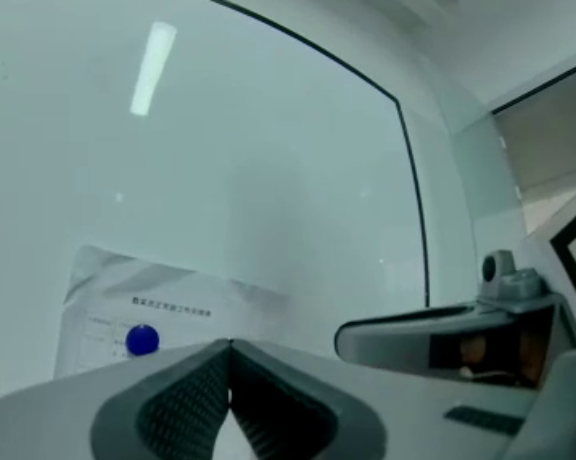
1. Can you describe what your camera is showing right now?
My gripper is in front of a glossy whiteboard with a dark edge, where a printed sheet of paper sits behind a round blue magnet-like object.
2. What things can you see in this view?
I can see a whiteboard, a printed sheet of paper, a round blue object, gripper fingers and a grey device-like part on the right.
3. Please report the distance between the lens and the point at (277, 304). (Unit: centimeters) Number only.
26.6
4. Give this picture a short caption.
Gripper facing a glossy whiteboard
